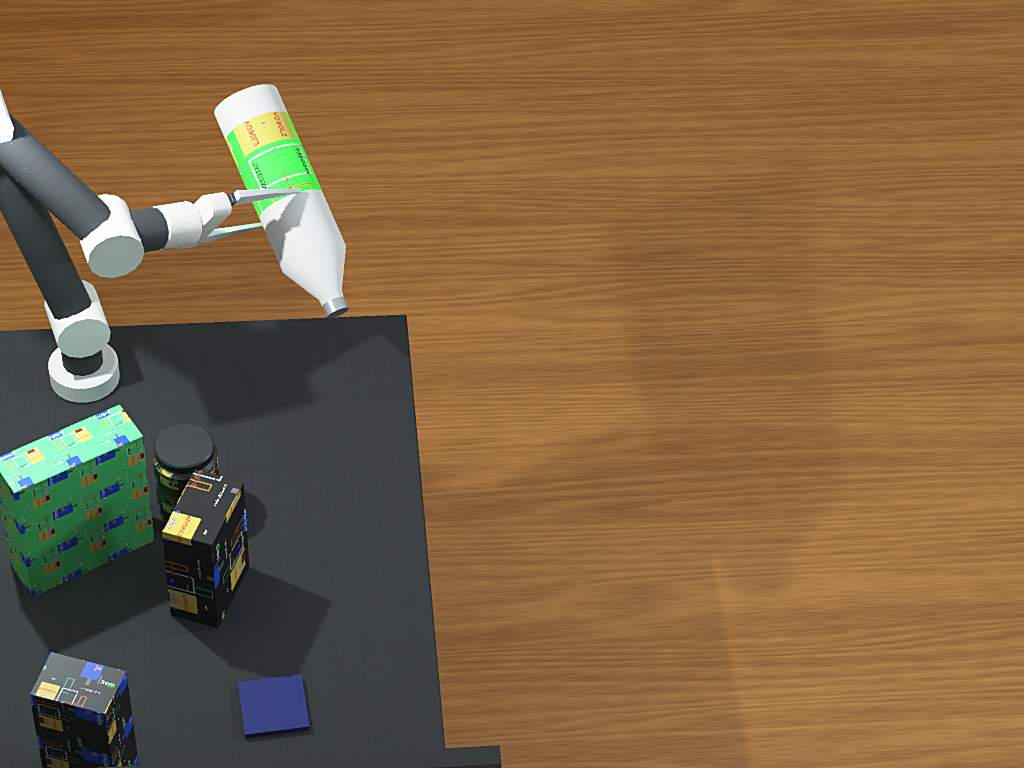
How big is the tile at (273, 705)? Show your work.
Real size ≈ 7.6 cm
Endpoints: (241, 710), (305, 702)
Size in the image = √((305 − 241)² + (710 − 702)²) = 64 px
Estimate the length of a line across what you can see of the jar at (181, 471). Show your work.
Real size ≈ 7.8 cm
Endpoints: (154, 474), (218, 468)
Size in the image = √((218 − 154)² + (474 − 468)²) = 64 px
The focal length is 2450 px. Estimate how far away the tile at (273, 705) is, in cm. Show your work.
Distance from the camera = focal length × real size ÷ size in the image = 2450 × 7.6 ÷ 64 = 290.9 cm
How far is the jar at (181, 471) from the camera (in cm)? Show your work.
Distance from the camera = focal length × real size ÷ size in the image = 2450 × 7.8 ÷ 64 = 298.6 cm
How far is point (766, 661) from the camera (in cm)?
375.2
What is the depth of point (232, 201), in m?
3.040
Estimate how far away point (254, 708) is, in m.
2.899
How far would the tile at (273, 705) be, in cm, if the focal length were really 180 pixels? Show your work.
Distance from the camera = focal length × real size ÷ size in the image = 180 × 7.6 ÷ 64 = 21.4 cm
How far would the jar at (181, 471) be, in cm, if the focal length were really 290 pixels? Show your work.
Distance from the camera = focal length × real size ÷ size in the image = 290 × 7.8 ÷ 64 = 35.3 cm
